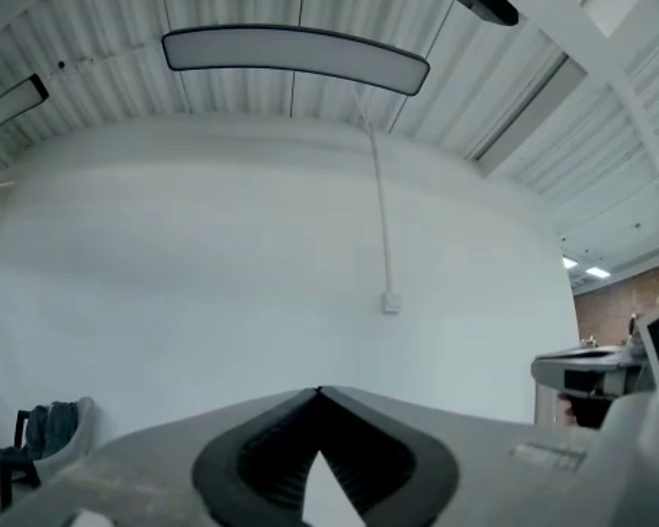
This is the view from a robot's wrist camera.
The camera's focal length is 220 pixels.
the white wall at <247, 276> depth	89.0 centimeters
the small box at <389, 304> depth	96.0 centimeters
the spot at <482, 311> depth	108.7 centimeters
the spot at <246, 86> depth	109.5 centimeters
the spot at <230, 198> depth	100.9 centimeters
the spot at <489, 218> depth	137.9 centimeters
